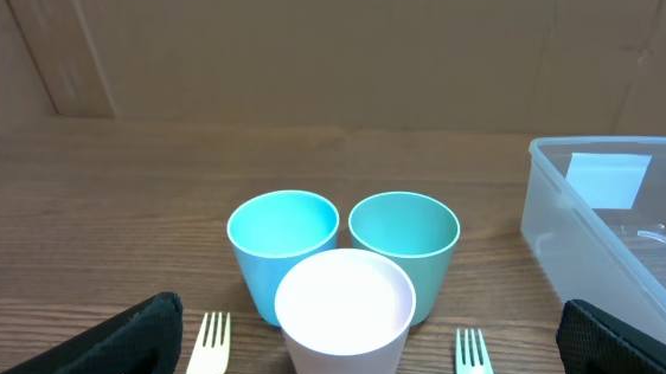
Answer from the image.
Input: With respect to the blue cup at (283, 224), does a rightward slide of the gripper in the camera image move it away from it or toward it?
a. away from it
b. toward it
Output: a.
Input: With respect to the blue cup, does a rightward slide of the gripper in the camera image move it away from it or toward it?
a. toward it
b. away from it
Output: b.
